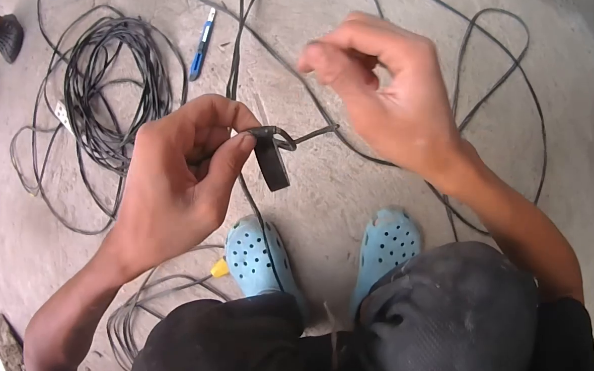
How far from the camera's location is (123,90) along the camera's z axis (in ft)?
1.880

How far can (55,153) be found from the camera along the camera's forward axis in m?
0.608

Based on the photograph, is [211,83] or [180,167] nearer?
[180,167]

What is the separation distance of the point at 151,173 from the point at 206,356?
11.4 cm

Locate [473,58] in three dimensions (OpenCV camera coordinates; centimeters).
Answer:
(35.2, -25.5, 50.9)

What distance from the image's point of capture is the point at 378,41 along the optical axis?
16.9 cm

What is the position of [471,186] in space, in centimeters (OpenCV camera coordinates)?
(12.6, 0.0, 19.9)

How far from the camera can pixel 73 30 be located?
552 millimetres

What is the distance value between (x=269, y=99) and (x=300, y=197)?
0.192m

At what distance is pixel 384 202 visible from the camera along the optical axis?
573mm

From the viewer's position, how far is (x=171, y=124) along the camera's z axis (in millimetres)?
169

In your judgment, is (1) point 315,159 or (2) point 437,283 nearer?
(2) point 437,283

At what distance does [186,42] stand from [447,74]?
1.690 feet

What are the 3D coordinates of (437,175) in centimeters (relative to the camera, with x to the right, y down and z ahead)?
(9.5, -0.7, 19.4)

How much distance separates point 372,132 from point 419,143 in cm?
3.2

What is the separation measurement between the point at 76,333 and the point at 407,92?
1.058 feet

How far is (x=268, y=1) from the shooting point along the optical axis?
52.4cm

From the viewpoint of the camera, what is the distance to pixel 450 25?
0.505 metres

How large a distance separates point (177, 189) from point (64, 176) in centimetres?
67.5

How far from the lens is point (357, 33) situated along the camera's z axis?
172mm
